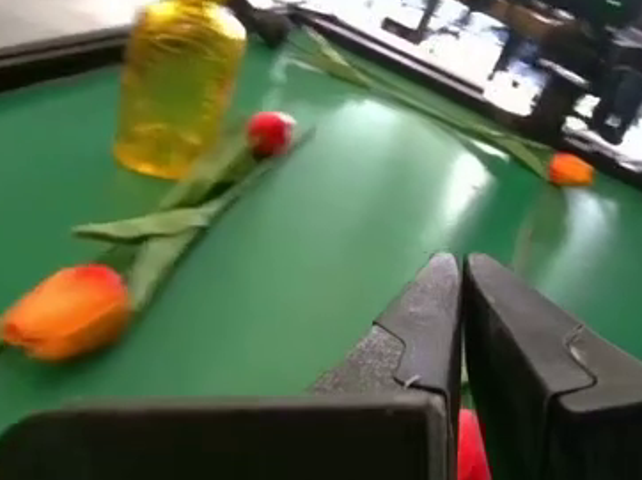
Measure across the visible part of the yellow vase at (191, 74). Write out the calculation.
Actual size ≈ 6.4 cm
Edge pixels: (126, 56), (232, 86)
Apparent size = √((232 − 126)² + (86 − 56)²) = 110 px
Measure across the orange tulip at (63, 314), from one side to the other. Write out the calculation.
Actual size ≈ 3.4 cm
Edge pixels: (48, 279), (80, 354)
Apparent size = √((80 − 48)² + (354 − 279)²) = 82 px
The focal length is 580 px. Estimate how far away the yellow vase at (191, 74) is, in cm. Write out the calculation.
Depth = focal length × actual size ÷ apparent size = 580 × 6.4 ÷ 110 = 33.7 cm
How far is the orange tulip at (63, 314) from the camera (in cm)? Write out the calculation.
Depth = focal length × actual size ÷ apparent size = 580 × 3.4 ÷ 82 = 24.0 cm
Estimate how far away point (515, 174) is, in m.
0.605
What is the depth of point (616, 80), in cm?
66.1
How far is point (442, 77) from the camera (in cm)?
76.5
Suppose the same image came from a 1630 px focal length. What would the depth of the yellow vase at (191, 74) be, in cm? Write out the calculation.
Depth = focal length × actual size ÷ apparent size = 1630 × 6.4 ÷ 110 = 94.8 cm
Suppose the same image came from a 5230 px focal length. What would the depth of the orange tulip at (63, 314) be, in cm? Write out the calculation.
Depth = focal length × actual size ÷ apparent size = 5230 × 3.4 ÷ 82 = 216.9 cm
